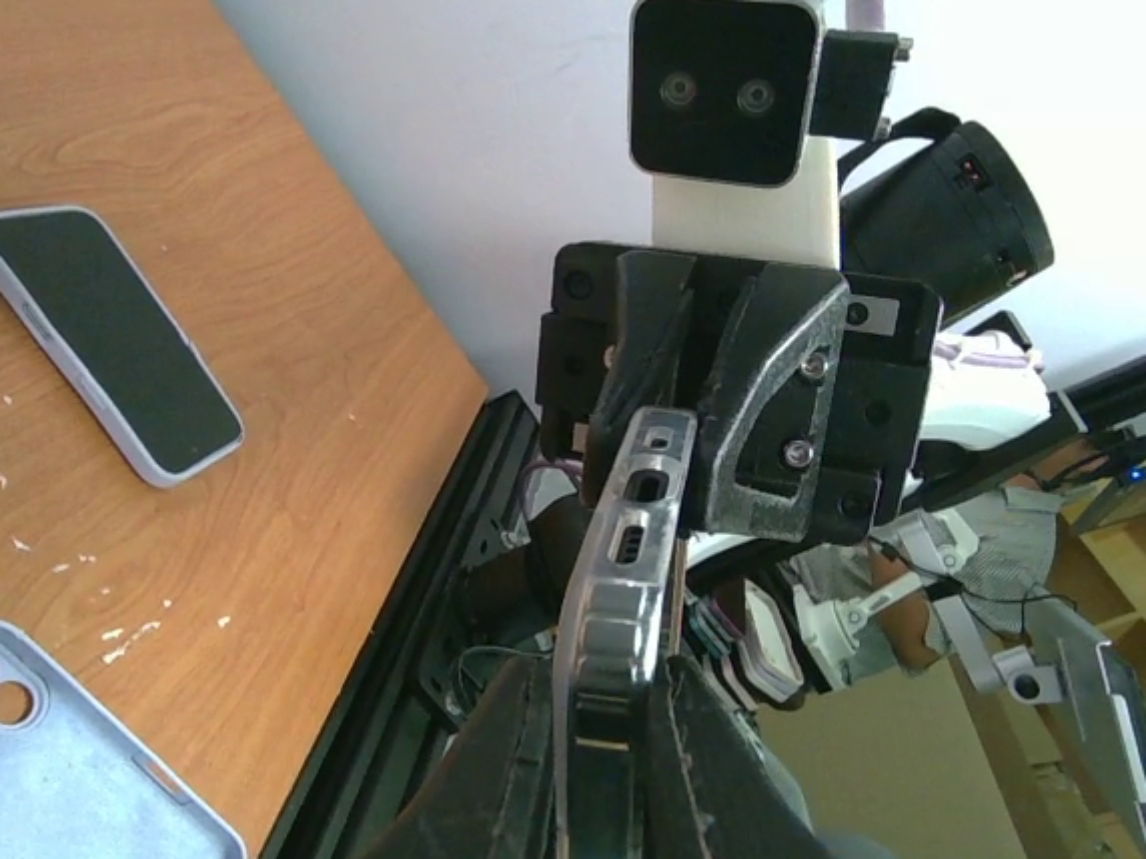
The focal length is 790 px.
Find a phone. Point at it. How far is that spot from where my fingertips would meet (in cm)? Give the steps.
Where the fingertips would meet: at (597, 705), depth ≈ 9.5 cm
Phone: at (57, 261), depth ≈ 38.3 cm
Ahead = object depth − fingertip depth = 38.3 − 9.5 = 28.8 cm
Right of the fingertips ≈ -26.3 cm
Down from the fingertips ≈ -11.3 cm
Straight-line distance = √(ahead² + right² + down²) = √(28.8² + (-26.3)² + (-11.3)²) = 40.6 cm
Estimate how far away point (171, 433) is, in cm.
39.9
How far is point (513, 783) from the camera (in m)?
0.06
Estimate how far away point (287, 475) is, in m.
0.48
